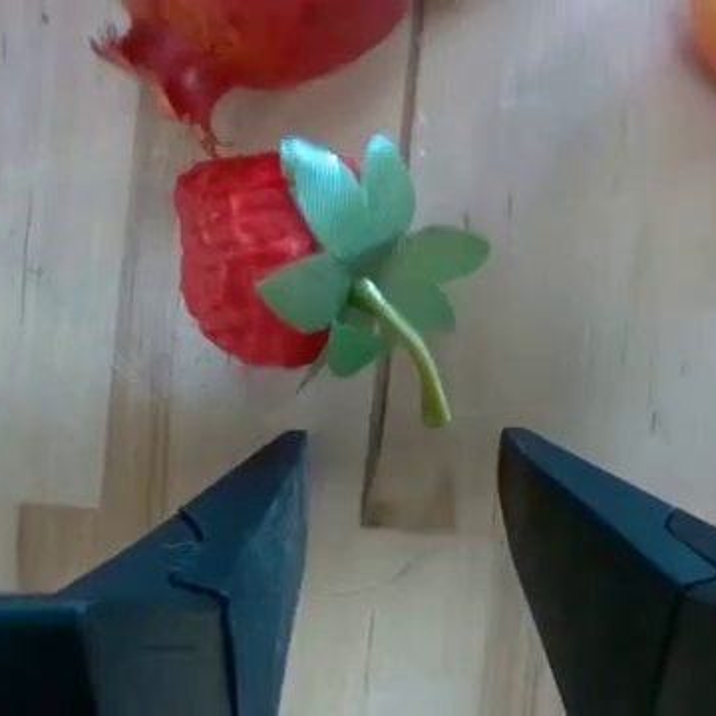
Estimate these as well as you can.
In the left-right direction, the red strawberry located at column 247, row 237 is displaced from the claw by 2.4 centimeters left.
